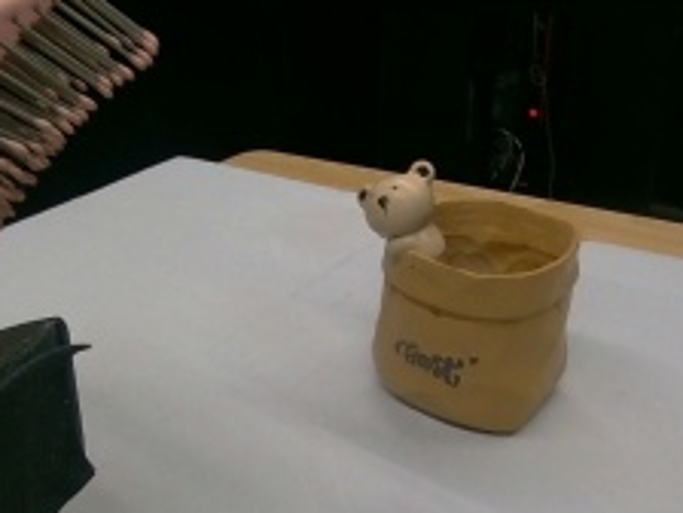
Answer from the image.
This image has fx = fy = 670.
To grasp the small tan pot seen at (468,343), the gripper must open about 3 inches.
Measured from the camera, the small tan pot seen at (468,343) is 10 inches away.
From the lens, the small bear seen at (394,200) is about 10 inches away.
